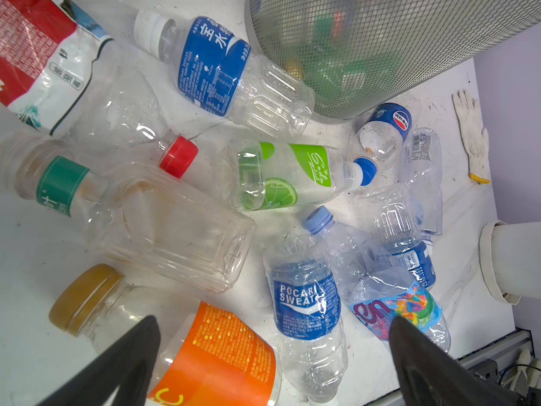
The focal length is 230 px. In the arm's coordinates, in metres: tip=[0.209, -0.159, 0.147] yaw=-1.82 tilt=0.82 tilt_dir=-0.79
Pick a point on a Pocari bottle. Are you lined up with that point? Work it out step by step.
Pocari bottle: at (303, 305)
Where the gripper would land if lowered straight down: (202, 290)
Error right in the picture ≈ 0.071 m
Error up in the picture ≈ -0.010 m
Picture right, in the arm's axes = (cos(yaw), sin(yaw)) = (cos(-1.82), sin(-1.82)) = (-0.247, -0.969)
Picture up, in the arm's axes = (-sin(yaw), cos(yaw)) = (0.969, -0.247)
Move = error right * picture right + error up * picture up = 0.071 * (-0.247, -0.969) + (-0.010) * (0.969, -0.247) = (-0.027, -0.066) m
Target = tip + move = (0.209, -0.159) + (-0.027, -0.066) = (0.182, -0.225) m
Distance to move = sqrt((-0.027)^2 + (-0.066)^2) = 0.071 m
Lined up (within 0.02 m)? 0.071 >= 0.02, so no
